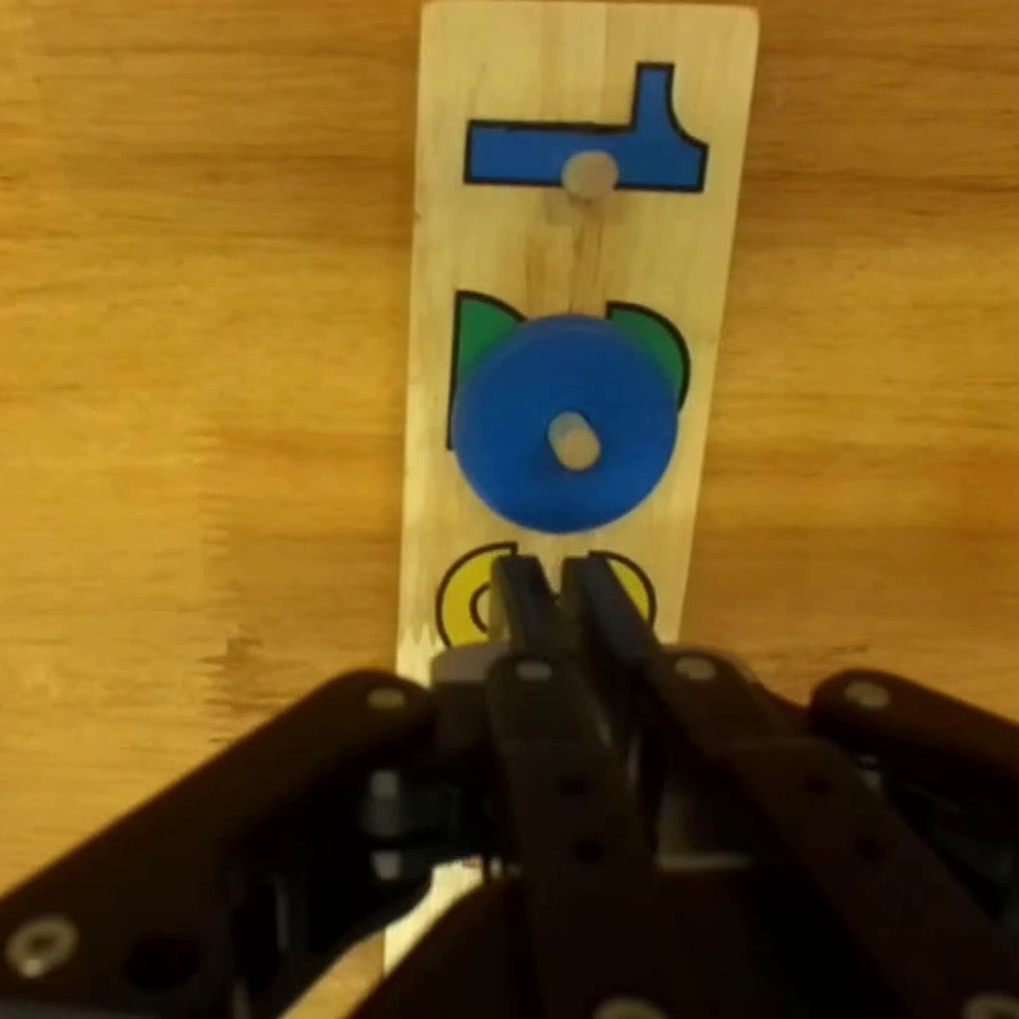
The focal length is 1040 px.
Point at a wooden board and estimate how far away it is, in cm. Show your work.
Pixel: (493, 249)
Edges: (408, 334), (717, 347)
Apparent size = sqrt((717 - 408)**2 + (347 - 334)**2) = 309 px
Real size ~ 5.7 cm
Depth = focal length * real size / apparent size = 1040 * 5.7 / 309 = 19.2 cm
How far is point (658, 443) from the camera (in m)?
0.172
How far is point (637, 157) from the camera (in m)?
0.180
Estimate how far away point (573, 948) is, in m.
0.075
